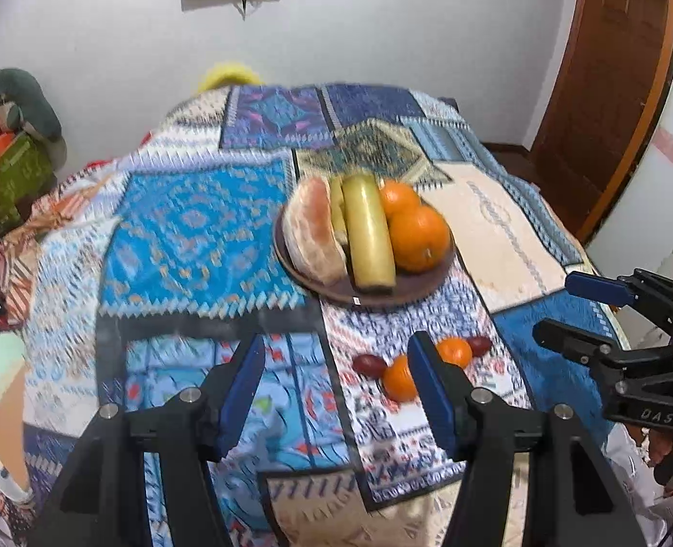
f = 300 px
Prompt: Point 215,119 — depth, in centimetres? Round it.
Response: 45

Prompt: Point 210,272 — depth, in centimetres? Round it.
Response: 28

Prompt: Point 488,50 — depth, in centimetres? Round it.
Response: 118

